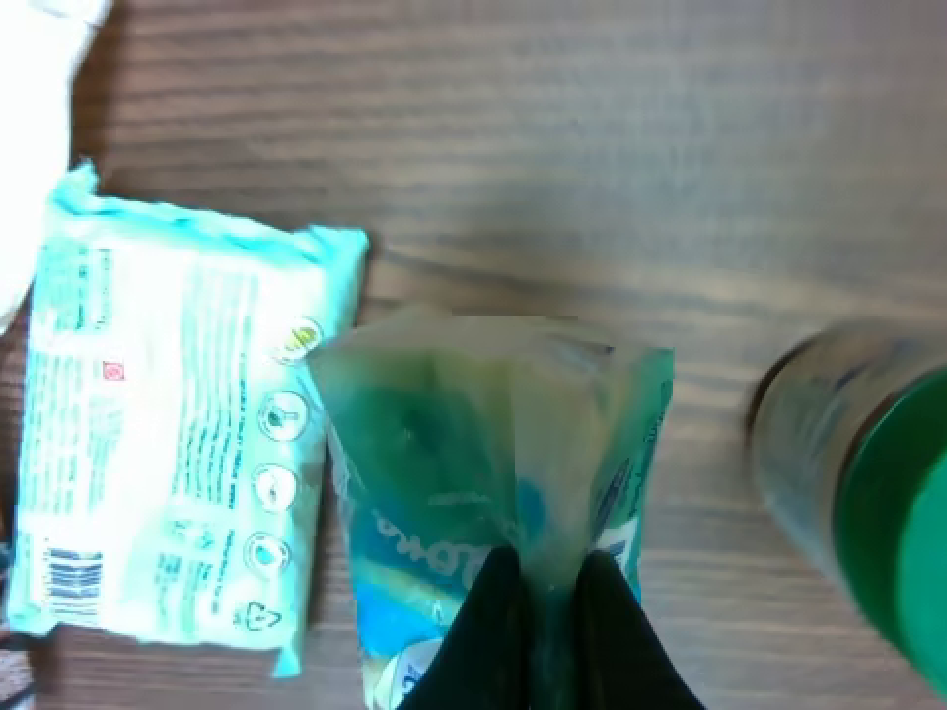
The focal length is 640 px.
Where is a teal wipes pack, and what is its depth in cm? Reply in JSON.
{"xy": [190, 296], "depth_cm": 15.0}
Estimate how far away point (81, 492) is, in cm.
15.8
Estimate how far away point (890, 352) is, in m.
0.15
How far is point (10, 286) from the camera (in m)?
0.16
